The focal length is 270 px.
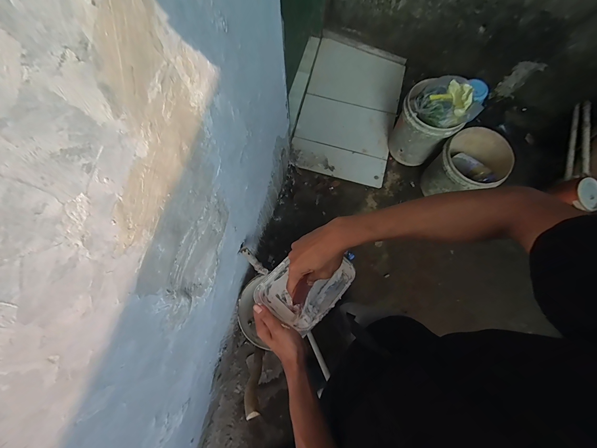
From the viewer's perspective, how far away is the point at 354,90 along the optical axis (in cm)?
213.0

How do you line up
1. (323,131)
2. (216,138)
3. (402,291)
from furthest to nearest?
(323,131), (402,291), (216,138)

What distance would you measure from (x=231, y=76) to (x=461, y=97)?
1.170 metres

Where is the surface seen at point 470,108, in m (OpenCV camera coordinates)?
(0.810, -0.547, 1.266)

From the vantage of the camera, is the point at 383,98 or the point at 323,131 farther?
the point at 383,98

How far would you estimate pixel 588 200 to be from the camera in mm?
1473

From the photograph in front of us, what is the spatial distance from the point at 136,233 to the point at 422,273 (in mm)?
1518

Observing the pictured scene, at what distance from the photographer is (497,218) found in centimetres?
33.2

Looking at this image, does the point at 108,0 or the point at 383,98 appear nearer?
the point at 108,0

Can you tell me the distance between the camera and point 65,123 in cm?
25.6

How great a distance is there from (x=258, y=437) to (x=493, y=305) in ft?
4.726

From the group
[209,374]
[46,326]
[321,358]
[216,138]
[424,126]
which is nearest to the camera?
[46,326]

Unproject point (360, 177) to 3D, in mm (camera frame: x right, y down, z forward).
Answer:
(401, -296, 1724)

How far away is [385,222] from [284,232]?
50.78 inches

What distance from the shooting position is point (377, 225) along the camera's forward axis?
0.375 meters

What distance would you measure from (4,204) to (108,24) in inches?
7.87

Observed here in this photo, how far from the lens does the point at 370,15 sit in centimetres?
178.0

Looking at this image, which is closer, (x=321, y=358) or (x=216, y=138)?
(x=216, y=138)

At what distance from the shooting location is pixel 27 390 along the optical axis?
0.287 m

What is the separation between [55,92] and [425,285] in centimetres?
170.9

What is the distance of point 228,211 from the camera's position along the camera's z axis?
78.4cm

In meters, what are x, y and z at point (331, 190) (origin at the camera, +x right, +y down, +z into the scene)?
(0.212, -0.215, 1.720)

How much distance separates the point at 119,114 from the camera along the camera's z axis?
315 mm
